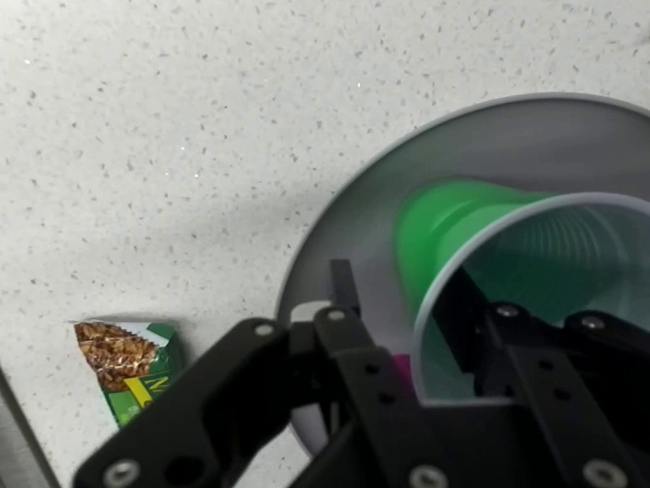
Operator: How far into the scene is the green-wrapped bar at (x=131, y=370), counting from the camera? Use inches.
Robot: Relative to the camera, the green-wrapped bar at (x=131, y=370) sits at a depth of 10.2 inches.
Operator: Please tell me the depth of the grey plate at (x=544, y=143) as seen from the camera. Use inches.
Robot: In this image, the depth of the grey plate at (x=544, y=143) is roughly 9.9 inches.
Operator: Estimate the camera's range to the spot at (x=282, y=152). Use inches.
Robot: The camera sees the spot at (x=282, y=152) at a depth of 9.6 inches.
Operator: Measure how far the green-wrapped bar at (x=131, y=370) and the grey plate at (x=544, y=143) are from each other. Use inches.
Robot: Going straight from the green-wrapped bar at (x=131, y=370) to the grey plate at (x=544, y=143) covers 9.5 inches.
Operator: Determine the distance from the spot at (x=552, y=75) to the bench at (x=105, y=169). Use inches.
Robot: The Euclidean distance from the spot at (x=552, y=75) to the bench at (x=105, y=169) measures 8.7 inches.
Operator: Give me the range from the camera to the bench at (x=105, y=169). Use inches.
Robot: The camera is separated from the bench at (x=105, y=169) by 9.4 inches.
Operator: Find the depth of the spot at (x=432, y=165). Use inches.
Robot: The photo places the spot at (x=432, y=165) at a depth of 9.8 inches.
Operator: The spot at (x=32, y=451) and the spot at (x=552, y=75): which is further from the camera?
Robot: Of the spot at (x=32, y=451) and the spot at (x=552, y=75), the one with the larger depth is the spot at (x=32, y=451).
